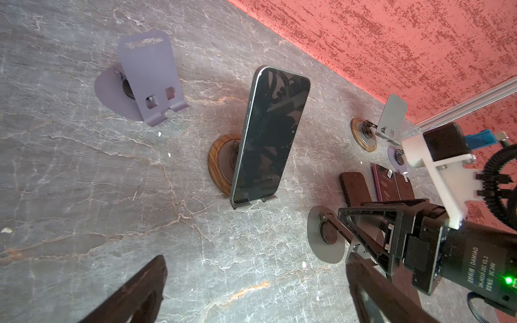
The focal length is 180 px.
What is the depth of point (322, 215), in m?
0.31
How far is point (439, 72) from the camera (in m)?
0.57
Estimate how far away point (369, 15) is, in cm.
45.1
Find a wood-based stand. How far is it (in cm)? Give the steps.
Location: (221, 165)
Edge pixels: (216, 186), (226, 134)
Apparent span = √((226 − 216)² + (186 − 134)²) = 53 px
Real span ≈ 7.4 cm
Distance from the camera = focal length × real span ÷ apparent span = 180 × 7.4 ÷ 53 = 25.1 cm
